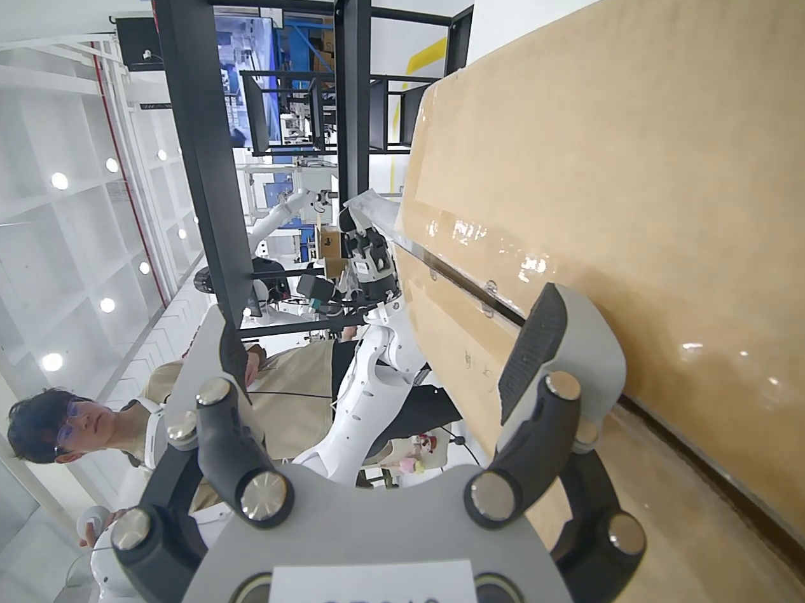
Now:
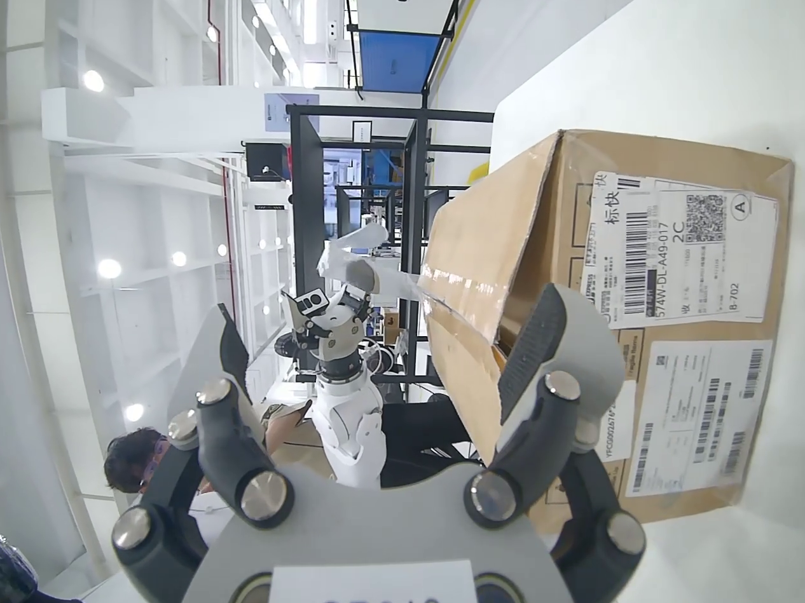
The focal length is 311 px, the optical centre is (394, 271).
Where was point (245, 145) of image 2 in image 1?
[114, 21]
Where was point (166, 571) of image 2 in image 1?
on the gripper
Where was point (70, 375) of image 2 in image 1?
out of view
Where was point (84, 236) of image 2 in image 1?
out of view
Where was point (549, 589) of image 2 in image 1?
on the gripper
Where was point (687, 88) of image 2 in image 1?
out of view
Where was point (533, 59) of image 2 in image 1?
out of view
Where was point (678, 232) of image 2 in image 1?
out of view
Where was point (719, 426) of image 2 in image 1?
out of view
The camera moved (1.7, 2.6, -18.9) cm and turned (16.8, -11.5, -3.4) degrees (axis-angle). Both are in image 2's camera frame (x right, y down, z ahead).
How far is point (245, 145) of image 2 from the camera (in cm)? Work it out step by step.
Same point in image 1: (114, 21)
Lens distortion: too large to triangulate
Estimated depth ≈ 367.9 cm
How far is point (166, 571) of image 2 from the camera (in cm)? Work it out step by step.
Same point in image 1: it moves with the camera, so can't triangulate
Estimated depth ≈ 5.6 cm
